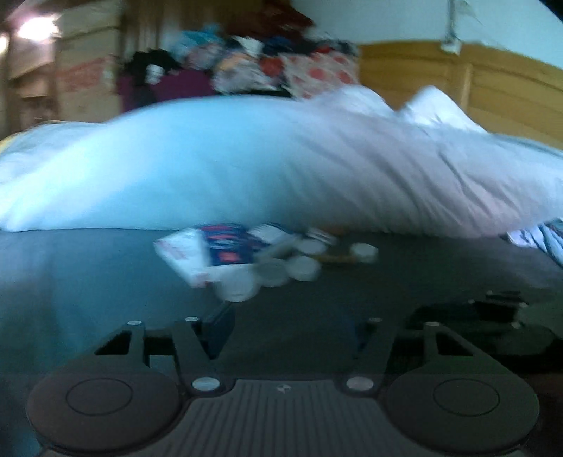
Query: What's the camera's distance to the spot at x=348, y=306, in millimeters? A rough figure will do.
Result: 235
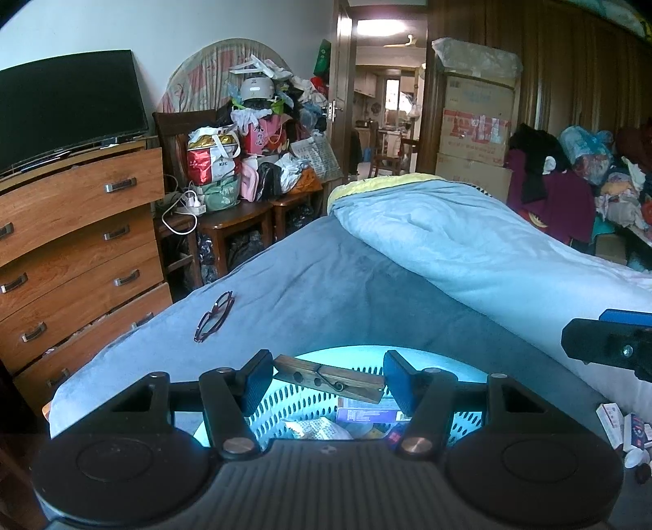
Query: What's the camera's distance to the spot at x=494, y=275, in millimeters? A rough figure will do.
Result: 593
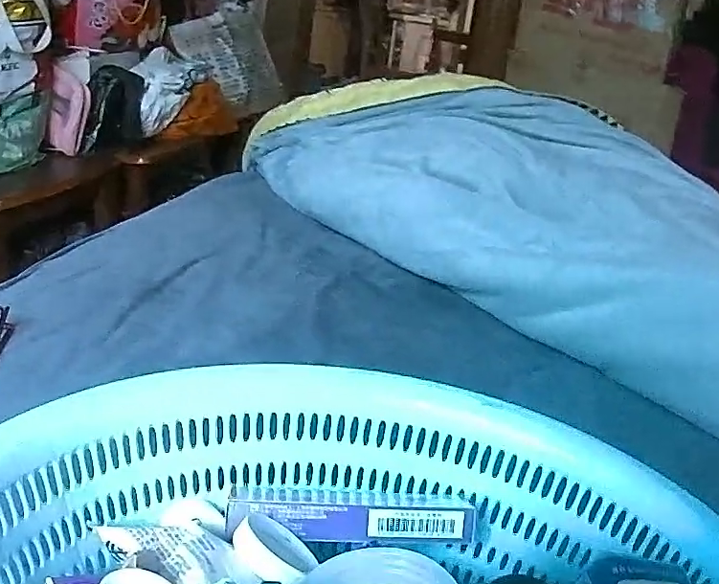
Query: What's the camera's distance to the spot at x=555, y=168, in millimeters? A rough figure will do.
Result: 875
